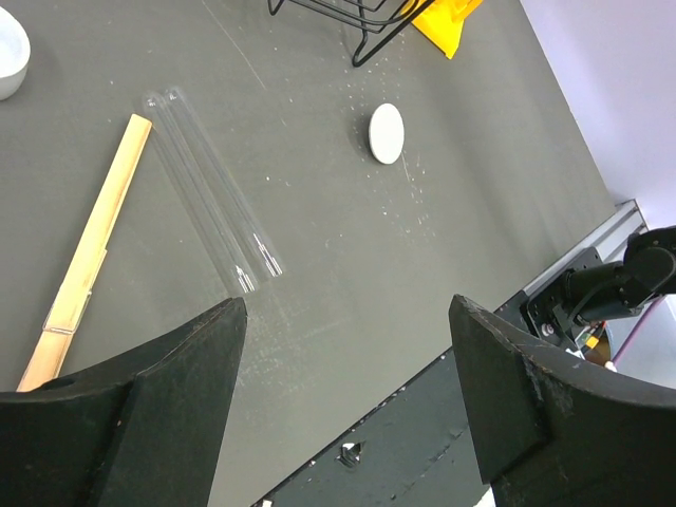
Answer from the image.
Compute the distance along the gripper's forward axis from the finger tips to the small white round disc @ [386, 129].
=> about 24.6 cm
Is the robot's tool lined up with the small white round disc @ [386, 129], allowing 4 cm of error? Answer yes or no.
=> no
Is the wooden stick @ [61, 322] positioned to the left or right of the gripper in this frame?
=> left
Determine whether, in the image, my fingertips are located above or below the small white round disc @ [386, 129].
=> below
